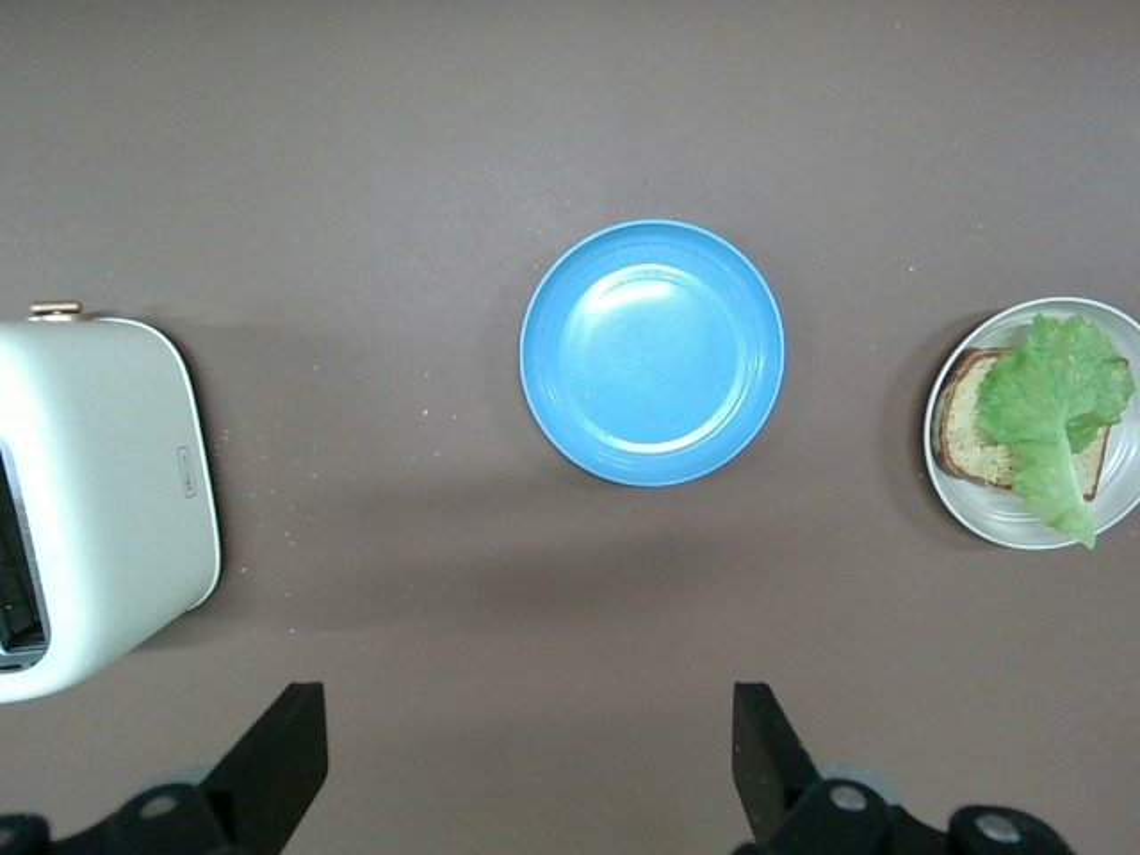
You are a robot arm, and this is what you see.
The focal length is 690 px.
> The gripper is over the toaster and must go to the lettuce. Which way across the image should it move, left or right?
Right
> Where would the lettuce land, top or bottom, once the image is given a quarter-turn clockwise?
Bottom
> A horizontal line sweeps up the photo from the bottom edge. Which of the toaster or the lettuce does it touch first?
The toaster
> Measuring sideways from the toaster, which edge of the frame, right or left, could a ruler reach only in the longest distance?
Right
